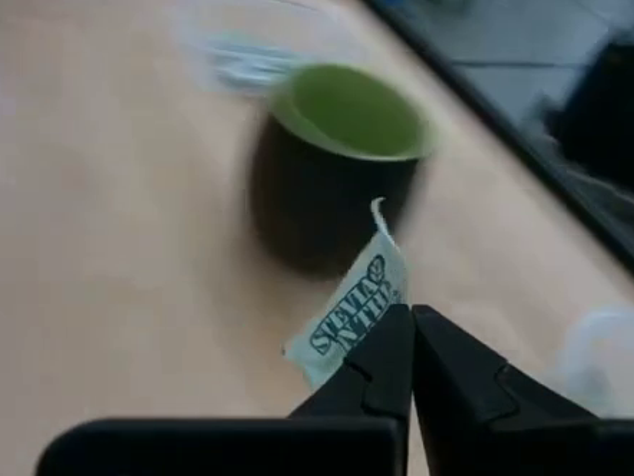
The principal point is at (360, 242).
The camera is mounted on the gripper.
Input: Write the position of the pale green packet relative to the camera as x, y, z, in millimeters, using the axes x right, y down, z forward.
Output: 2, 12, 119
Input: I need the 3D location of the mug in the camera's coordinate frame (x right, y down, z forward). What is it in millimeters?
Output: -9, -43, 212
